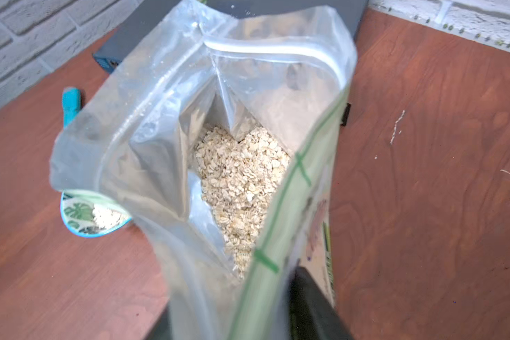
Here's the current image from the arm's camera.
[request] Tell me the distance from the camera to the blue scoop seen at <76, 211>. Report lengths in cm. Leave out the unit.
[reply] 27.1
